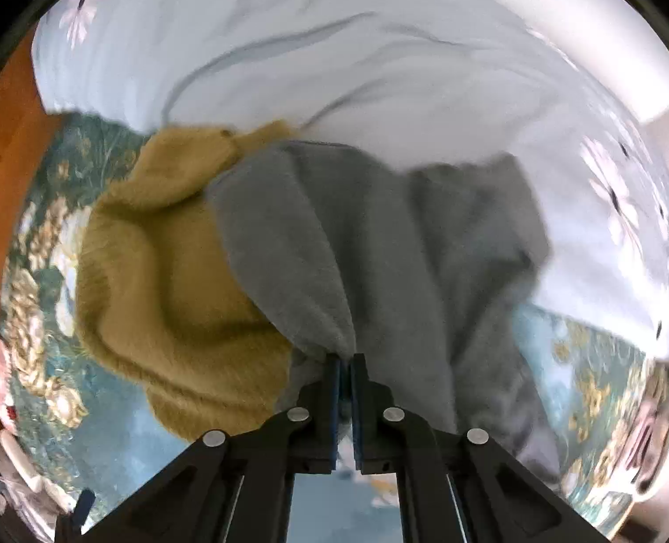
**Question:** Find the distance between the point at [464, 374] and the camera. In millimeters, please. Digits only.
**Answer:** 203

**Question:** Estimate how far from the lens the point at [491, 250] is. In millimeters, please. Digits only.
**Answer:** 220

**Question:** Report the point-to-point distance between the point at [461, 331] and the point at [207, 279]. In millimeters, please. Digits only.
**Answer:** 217

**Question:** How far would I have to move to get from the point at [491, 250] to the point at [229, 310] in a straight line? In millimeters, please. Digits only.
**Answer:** 231

